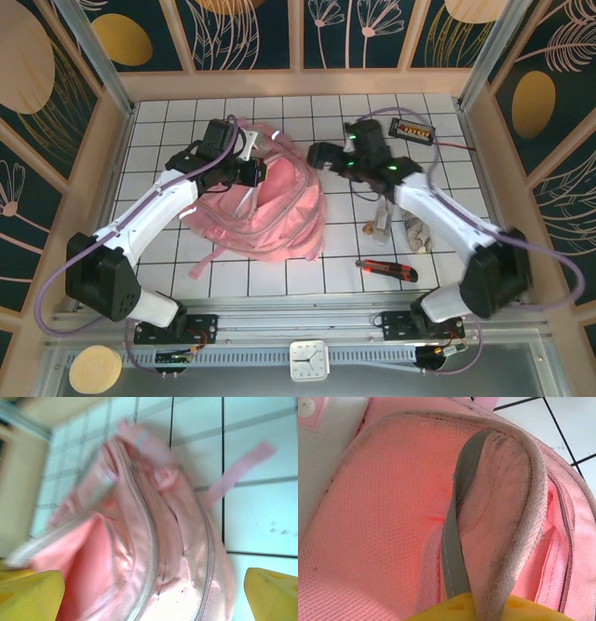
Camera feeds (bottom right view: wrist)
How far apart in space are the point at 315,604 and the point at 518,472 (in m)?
0.15

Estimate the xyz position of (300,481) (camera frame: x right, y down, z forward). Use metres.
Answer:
(-0.106, -0.020, 0.209)

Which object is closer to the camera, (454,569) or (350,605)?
(454,569)

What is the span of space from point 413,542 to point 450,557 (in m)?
0.07

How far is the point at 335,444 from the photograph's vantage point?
0.22m

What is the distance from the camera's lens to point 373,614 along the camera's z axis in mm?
176

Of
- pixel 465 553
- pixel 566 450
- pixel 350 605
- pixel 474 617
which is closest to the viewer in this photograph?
pixel 474 617

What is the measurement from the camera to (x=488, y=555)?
84 millimetres

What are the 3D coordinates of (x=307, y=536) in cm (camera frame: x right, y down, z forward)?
(-9.2, 1.8, 19.1)

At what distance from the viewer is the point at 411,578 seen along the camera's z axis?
0.18m

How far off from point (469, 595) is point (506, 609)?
14 mm

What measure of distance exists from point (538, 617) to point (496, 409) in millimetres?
300

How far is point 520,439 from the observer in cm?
10.2

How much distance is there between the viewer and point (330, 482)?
202 millimetres

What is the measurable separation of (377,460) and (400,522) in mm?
50

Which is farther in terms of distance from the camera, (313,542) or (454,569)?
(313,542)

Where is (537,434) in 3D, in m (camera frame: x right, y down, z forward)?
(0.115, -0.095, 0.336)

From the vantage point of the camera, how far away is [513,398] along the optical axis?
337mm

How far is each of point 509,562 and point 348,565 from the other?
0.14 m

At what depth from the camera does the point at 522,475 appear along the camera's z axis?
0.09 meters

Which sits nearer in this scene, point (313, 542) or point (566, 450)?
point (313, 542)

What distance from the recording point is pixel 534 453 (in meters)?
0.09

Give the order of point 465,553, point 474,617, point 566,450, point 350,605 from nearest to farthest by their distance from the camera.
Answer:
point 474,617, point 465,553, point 350,605, point 566,450
